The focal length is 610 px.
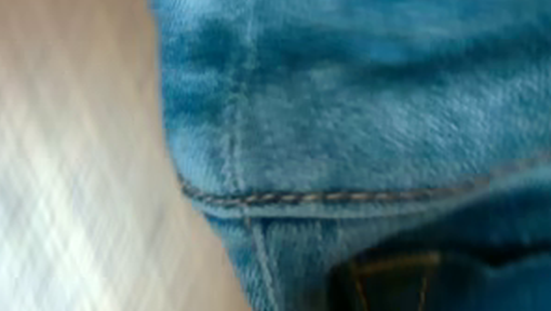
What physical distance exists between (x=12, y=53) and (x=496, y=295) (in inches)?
3.42

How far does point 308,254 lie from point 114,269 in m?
0.033

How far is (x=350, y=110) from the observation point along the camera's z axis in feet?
0.302

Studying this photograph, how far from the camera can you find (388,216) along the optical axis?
0.312 ft

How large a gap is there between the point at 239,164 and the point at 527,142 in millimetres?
44

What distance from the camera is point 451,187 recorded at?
0.303 ft

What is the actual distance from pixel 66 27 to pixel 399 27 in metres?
0.052

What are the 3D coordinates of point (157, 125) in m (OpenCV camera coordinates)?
(-0.019, -0.005, 0.098)

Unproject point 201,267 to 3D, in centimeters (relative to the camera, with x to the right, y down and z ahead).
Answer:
(-1.2, 1.9, 10.2)

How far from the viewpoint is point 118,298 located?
0.343ft

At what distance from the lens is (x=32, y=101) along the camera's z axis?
3.90 inches

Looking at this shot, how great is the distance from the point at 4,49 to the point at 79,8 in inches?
0.55

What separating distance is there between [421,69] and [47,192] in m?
0.064

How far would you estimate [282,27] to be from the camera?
9.1 cm

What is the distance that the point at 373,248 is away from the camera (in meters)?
0.097

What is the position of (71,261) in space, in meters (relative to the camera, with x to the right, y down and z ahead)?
(-0.034, 0.018, 0.104)

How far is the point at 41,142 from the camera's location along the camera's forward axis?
0.329 ft

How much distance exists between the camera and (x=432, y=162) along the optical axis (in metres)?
0.092
